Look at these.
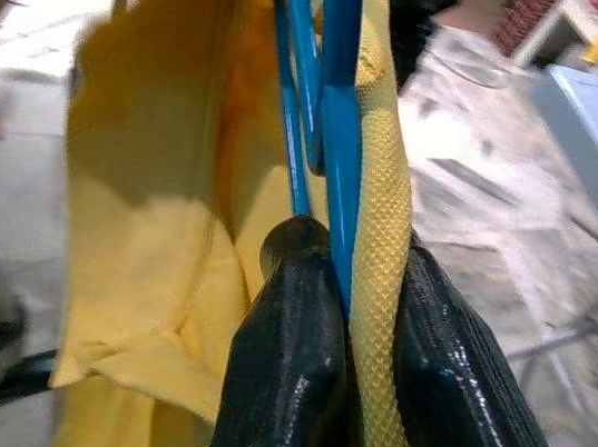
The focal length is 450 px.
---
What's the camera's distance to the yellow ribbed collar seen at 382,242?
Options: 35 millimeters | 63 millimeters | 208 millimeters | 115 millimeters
63 millimeters

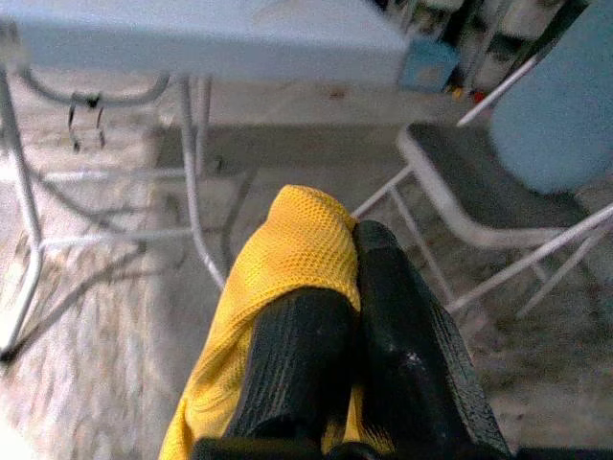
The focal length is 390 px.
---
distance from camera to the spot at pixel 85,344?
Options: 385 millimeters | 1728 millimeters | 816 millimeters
816 millimeters

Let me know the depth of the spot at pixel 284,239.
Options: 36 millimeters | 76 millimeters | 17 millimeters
76 millimeters

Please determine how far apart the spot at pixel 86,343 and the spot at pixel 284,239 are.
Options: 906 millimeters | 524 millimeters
906 millimeters

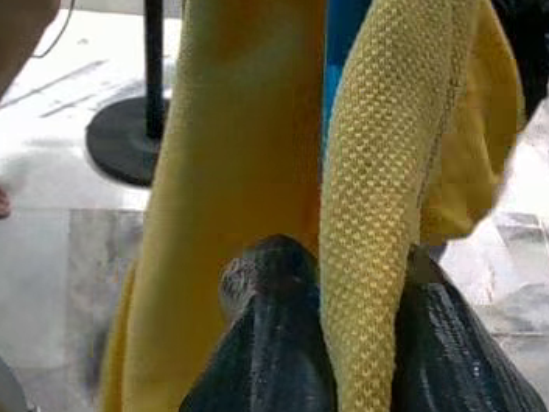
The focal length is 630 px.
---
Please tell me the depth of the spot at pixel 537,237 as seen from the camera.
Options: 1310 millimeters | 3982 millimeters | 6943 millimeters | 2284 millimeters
1310 millimeters

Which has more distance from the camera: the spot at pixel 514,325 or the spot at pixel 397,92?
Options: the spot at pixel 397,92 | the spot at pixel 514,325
the spot at pixel 514,325

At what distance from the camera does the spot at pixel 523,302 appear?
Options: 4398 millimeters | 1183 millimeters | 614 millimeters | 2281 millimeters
1183 millimeters

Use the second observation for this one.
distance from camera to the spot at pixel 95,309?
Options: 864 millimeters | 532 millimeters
864 millimeters

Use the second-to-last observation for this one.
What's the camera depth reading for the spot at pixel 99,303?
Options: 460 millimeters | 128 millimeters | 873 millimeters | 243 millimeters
873 millimeters

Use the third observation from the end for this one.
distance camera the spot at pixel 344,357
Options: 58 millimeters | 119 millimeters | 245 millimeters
58 millimeters

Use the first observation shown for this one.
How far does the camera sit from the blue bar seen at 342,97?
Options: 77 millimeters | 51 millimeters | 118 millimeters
77 millimeters

